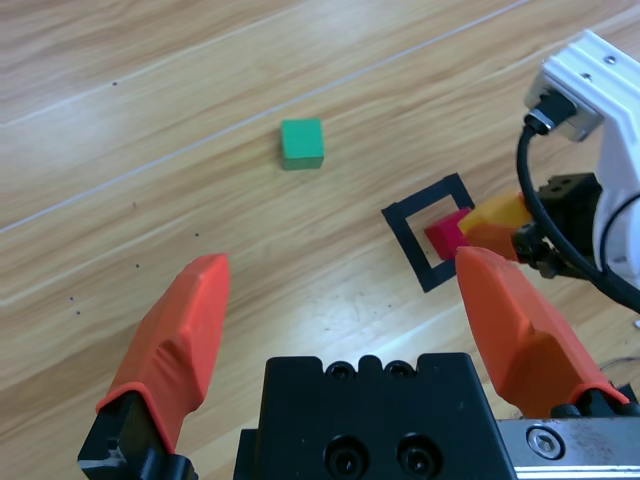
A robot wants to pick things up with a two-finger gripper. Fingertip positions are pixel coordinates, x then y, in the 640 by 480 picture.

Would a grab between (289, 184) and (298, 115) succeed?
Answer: Yes

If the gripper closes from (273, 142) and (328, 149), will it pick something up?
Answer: Yes

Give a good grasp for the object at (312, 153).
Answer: [[271, 150], [328, 148]]

